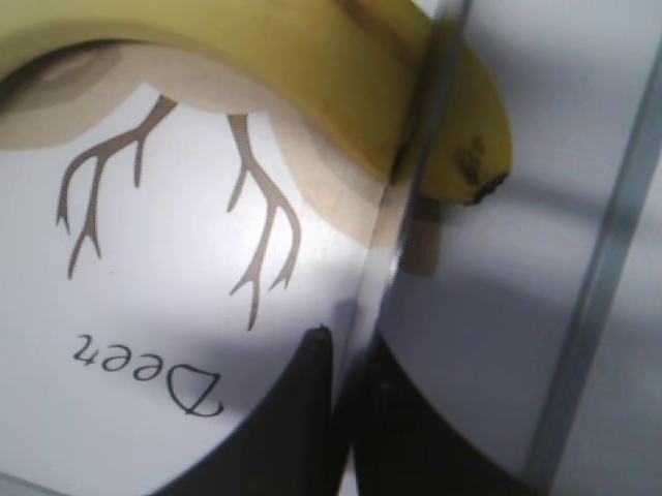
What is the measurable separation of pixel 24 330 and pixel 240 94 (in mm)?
91

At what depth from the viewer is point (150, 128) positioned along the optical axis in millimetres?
136

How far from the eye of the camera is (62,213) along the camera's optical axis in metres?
0.14

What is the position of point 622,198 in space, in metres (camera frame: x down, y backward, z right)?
(-0.008, -0.130, 0.073)

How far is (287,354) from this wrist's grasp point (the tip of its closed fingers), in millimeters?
24

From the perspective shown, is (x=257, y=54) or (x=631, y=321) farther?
(x=631, y=321)

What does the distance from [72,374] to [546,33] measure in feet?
0.51

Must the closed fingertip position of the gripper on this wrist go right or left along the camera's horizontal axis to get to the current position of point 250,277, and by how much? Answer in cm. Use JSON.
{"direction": "left", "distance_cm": 2.5}

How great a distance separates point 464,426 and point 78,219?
0.12 m

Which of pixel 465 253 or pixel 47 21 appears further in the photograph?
pixel 465 253

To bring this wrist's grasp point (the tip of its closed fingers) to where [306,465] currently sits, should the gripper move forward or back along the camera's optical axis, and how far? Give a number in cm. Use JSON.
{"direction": "back", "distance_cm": 5.2}

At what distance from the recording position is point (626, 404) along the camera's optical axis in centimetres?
13.7

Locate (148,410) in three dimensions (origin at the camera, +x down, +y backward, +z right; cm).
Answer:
(5.1, -14.5, -5.2)

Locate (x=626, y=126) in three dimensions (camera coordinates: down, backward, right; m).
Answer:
(-0.026, -0.128, 0.073)

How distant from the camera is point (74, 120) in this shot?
137mm

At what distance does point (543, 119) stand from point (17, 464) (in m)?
0.18

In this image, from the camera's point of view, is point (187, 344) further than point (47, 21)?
Yes

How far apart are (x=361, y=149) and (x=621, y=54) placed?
7.1cm

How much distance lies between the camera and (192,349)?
141 mm

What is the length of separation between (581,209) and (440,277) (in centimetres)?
3.9

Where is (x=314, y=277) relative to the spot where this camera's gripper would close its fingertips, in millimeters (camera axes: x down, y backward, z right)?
(-20, -16, -7)

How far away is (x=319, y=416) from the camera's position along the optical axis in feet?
0.27

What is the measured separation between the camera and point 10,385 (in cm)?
14.8

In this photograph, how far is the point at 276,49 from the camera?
0.348 feet

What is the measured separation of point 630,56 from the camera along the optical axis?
0.413 ft
